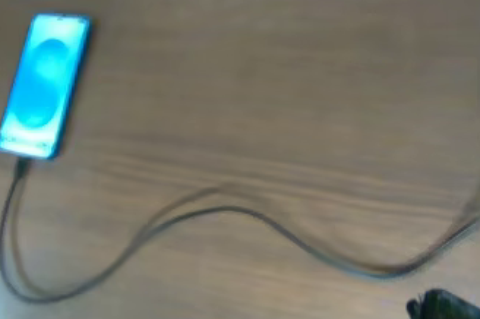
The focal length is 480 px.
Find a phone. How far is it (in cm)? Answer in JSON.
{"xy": [56, 38], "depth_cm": 52.9}
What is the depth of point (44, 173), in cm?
50.4
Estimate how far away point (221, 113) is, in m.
0.47
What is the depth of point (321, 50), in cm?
45.2
